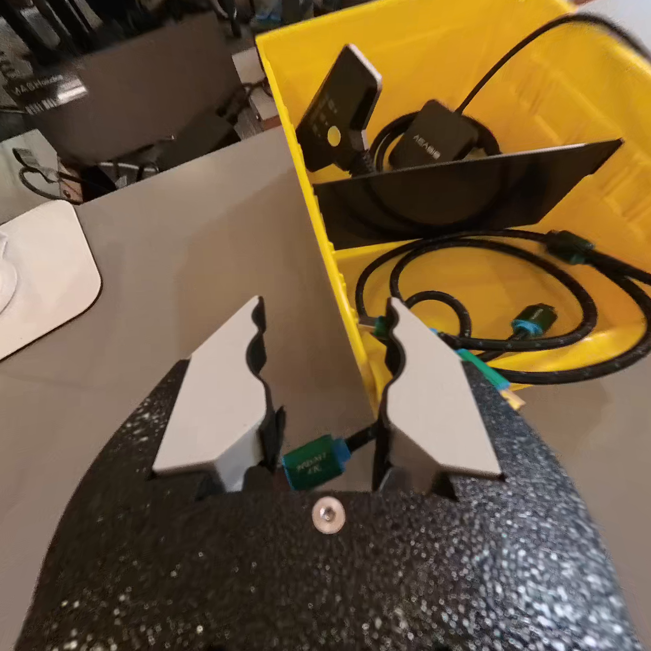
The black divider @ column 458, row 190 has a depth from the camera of 19.4 centimetres.
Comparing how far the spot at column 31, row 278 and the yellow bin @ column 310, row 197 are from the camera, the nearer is the yellow bin @ column 310, row 197.
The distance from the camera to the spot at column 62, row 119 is 33.3 centimetres.
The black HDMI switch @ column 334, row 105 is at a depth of 22.4 centimetres.
